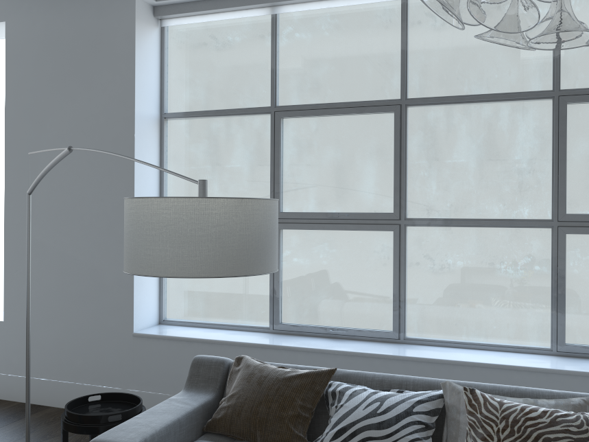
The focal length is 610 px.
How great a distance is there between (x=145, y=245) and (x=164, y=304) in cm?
976

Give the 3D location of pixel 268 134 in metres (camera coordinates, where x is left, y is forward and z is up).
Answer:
(0.74, 17.35, 2.48)

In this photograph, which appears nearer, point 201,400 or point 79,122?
point 201,400

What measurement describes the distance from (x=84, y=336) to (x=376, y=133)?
1624cm

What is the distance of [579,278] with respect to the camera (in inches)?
812

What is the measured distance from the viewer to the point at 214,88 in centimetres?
1699

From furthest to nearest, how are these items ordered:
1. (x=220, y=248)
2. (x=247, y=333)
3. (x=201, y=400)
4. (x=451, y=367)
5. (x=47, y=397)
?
(x=47, y=397) > (x=247, y=333) > (x=451, y=367) > (x=201, y=400) > (x=220, y=248)

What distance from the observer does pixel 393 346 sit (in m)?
3.85

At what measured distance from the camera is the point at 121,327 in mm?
4274

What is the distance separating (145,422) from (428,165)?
17.3m

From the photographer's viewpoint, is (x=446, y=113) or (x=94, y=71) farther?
(x=446, y=113)

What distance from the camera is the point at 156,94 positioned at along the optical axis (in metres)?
4.48

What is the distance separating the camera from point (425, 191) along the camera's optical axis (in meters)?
19.7

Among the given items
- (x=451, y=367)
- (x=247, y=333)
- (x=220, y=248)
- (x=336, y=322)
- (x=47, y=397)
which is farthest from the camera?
(x=336, y=322)

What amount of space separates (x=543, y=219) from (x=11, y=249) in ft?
12.4

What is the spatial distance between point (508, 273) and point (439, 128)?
5204mm

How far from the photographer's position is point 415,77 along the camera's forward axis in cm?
1930

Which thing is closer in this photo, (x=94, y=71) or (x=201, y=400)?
(x=201, y=400)

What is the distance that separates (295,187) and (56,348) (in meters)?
13.5

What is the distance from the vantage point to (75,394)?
4.40m

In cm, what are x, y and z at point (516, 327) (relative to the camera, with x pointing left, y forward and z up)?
(-736, 2018, -351)

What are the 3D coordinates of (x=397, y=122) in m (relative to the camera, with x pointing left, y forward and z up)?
(-0.66, 3.92, 0.64)

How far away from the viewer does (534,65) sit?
20462 mm
